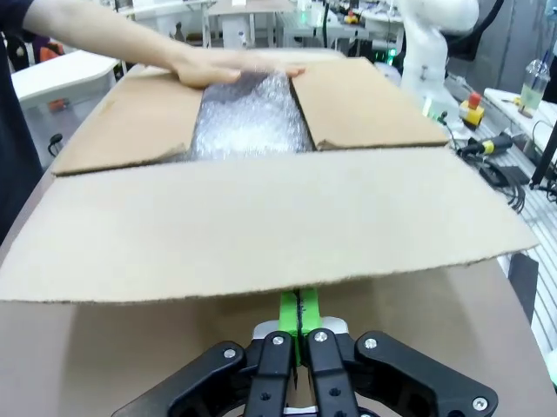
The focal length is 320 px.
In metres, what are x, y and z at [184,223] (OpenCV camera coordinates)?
(-0.050, 0.006, 0.167)

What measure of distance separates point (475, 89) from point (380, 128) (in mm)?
3855

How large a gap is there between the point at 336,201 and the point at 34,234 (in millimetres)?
193

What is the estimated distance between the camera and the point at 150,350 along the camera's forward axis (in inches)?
8.78

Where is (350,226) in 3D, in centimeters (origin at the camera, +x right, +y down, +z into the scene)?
(3.9, 0.8, 16.3)

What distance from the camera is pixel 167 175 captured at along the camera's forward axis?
206mm

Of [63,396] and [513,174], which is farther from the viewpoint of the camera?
[513,174]

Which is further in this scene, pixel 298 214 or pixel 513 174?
pixel 513 174

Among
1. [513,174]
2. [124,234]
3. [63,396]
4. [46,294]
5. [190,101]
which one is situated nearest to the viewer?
[46,294]

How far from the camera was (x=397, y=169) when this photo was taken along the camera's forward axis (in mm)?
208

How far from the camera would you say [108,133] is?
0.26 metres

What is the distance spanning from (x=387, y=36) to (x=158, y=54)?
215.6cm

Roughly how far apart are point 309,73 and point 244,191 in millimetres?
254

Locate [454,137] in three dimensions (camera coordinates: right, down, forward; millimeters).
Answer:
(473, -197, 726)

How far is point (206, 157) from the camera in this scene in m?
0.24

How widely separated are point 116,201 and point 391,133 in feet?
0.72

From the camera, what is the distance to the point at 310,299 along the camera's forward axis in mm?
133

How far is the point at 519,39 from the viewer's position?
84.72 inches

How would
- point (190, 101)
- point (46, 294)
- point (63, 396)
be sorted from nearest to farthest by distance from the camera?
point (46, 294)
point (63, 396)
point (190, 101)

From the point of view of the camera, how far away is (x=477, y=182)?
7.74 inches

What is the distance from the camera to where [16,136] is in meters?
0.36

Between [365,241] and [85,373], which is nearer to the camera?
[365,241]
